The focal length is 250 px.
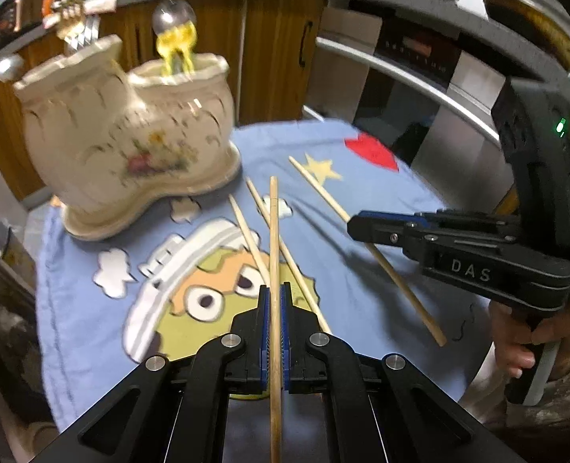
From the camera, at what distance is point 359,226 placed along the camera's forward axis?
6.41 inches

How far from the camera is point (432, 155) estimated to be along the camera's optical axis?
41.8cm

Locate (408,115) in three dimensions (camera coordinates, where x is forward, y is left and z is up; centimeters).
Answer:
(42.8, -26.1, 24.2)

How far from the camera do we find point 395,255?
20.7cm

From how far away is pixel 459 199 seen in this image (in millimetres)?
403

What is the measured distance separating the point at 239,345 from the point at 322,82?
0.690m

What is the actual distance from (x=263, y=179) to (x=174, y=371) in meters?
0.207

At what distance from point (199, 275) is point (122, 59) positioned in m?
0.952

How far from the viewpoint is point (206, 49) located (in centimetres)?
76.0

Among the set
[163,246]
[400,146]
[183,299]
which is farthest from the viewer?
[400,146]

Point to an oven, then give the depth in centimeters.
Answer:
(415, 73), 36.5 centimeters

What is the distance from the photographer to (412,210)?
9.75 inches

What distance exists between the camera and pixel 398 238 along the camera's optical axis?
13.3 centimetres

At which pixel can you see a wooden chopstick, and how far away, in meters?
(275, 248), 0.158 meters

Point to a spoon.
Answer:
(174, 19)

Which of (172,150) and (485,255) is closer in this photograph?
(485,255)

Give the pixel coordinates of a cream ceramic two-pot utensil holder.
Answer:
(129, 137)

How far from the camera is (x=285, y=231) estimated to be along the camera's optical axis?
0.211 metres

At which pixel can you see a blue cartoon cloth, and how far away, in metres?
(370, 191), 0.260 metres

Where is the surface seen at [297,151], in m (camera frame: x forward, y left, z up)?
(0.282, -0.015, 0.095)

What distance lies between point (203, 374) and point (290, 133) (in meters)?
0.303

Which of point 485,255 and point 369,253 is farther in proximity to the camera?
point 369,253
